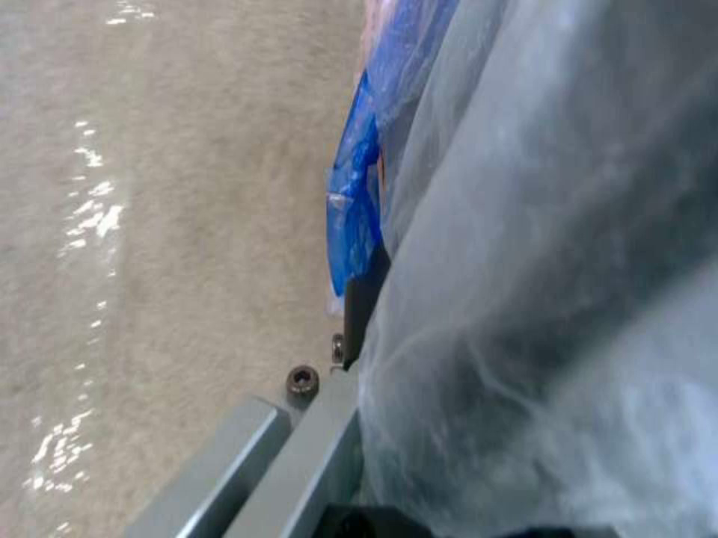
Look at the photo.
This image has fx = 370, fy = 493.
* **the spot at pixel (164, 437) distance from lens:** 11 in
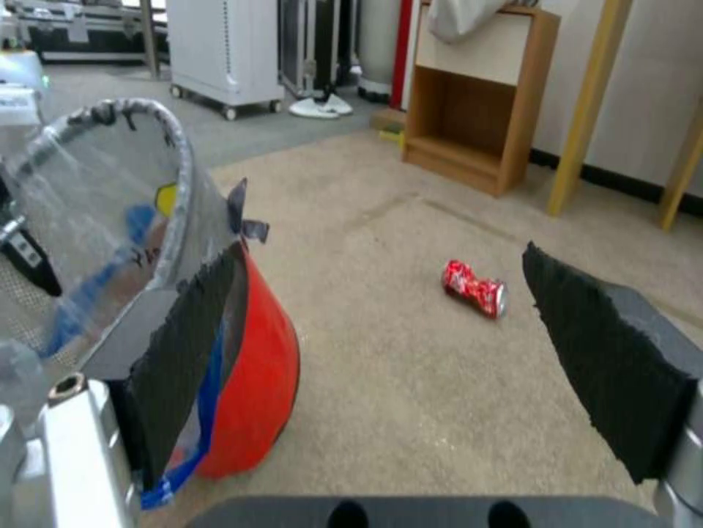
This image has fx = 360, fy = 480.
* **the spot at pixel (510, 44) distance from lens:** 43 in
